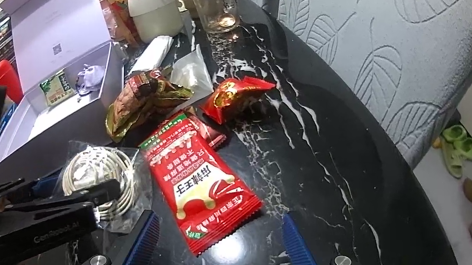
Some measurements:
Prompt: What width must the gripper clear to close on the red snack packet near 209,202?
A) 3.2 cm B) 5.5 cm
Response: B

Prompt: Work out how far the white box near 60,29 is from the camera's viewpoint.
A) 33.2 cm B) 48.9 cm
Response: A

Prompt: Distance of the red snack packet near 209,202 from the lens?
A) 16.8 cm B) 25.6 cm C) 11.0 cm D) 39.1 cm
Response: A

